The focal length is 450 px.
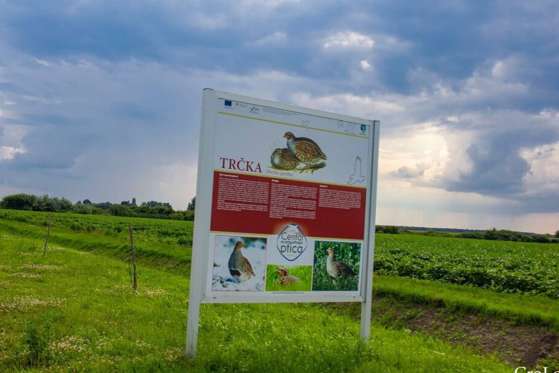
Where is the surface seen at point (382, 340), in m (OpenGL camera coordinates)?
(2.07, -3.09, -9.01)

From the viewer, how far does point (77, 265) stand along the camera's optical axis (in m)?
18.8

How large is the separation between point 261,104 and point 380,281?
31.2 feet

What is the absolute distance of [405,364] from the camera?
6.84 m

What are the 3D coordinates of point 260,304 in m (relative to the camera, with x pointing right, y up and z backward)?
(-0.52, -3.22, -12.17)

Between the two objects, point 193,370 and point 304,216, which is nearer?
point 193,370

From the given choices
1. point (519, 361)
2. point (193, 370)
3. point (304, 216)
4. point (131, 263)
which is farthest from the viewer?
point (131, 263)

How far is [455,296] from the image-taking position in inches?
491

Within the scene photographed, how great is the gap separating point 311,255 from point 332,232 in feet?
2.04

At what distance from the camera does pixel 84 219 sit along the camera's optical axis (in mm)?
60221

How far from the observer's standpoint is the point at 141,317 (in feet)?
33.5

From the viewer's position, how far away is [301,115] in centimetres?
795

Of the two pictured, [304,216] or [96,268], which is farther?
[96,268]

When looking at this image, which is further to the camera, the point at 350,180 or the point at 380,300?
the point at 380,300

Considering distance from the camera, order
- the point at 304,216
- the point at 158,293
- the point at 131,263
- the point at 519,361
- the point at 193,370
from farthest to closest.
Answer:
the point at 131,263
the point at 158,293
the point at 519,361
the point at 304,216
the point at 193,370

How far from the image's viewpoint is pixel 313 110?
26.4ft

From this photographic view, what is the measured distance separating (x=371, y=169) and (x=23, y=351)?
22.9 feet

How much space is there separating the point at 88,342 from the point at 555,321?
32.8 ft

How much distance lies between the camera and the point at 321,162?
808cm

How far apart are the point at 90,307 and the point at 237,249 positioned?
5.88 m

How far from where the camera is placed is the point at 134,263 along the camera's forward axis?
13.8m

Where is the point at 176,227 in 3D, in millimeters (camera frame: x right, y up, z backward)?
(-10150, -4046, -43867)

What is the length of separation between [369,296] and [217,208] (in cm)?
349
